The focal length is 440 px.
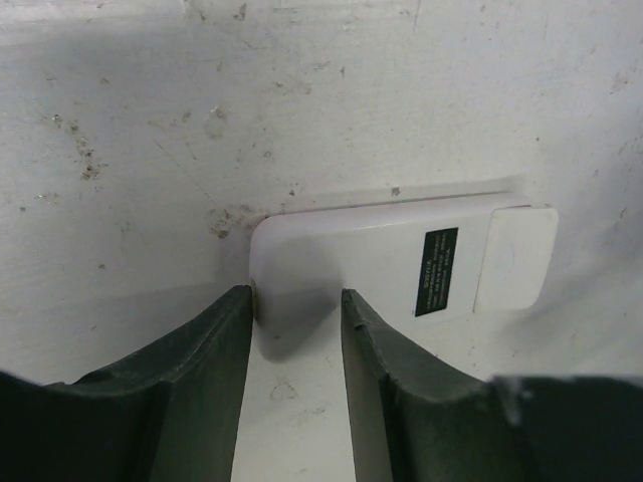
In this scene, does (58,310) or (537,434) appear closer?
(537,434)

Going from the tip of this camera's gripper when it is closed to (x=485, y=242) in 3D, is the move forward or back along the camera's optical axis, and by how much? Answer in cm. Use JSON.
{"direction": "forward", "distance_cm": 3.4}

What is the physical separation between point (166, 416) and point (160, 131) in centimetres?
9.1

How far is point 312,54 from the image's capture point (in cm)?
14.1

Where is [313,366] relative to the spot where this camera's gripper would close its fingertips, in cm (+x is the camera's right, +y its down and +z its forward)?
(0.5, 3.5, 3.7)

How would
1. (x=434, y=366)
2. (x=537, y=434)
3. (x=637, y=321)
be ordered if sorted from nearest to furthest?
(x=537, y=434) → (x=434, y=366) → (x=637, y=321)

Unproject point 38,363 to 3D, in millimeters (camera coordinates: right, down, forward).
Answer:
(-89, 38, 132)

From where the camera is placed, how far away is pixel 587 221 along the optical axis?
0.25 metres

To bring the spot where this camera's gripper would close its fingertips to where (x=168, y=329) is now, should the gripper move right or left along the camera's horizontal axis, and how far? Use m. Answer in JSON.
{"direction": "left", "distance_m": 0.045}

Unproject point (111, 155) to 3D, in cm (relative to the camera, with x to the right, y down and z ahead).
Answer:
(-6.0, -2.5, 12.3)

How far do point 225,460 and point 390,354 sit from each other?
5.2cm

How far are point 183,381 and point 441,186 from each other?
144 millimetres

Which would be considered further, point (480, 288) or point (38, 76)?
point (480, 288)

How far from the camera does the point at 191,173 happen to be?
0.14m

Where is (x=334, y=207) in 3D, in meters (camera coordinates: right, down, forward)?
(0.005, -0.013, 0.164)

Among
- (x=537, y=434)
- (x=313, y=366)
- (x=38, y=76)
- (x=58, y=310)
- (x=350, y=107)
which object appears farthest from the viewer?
(x=313, y=366)

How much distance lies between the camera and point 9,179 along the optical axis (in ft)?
0.37

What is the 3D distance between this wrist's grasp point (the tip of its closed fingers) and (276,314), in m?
0.01

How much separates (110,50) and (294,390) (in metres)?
0.14

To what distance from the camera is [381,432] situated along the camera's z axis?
0.205 ft

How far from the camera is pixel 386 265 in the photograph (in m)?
0.16

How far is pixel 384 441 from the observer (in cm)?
6.0

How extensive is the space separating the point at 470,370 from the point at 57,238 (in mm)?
211

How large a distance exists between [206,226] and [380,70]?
82mm

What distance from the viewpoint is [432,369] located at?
0.08 meters

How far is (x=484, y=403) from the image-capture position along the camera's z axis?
3.4 cm

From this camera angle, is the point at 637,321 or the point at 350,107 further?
the point at 637,321
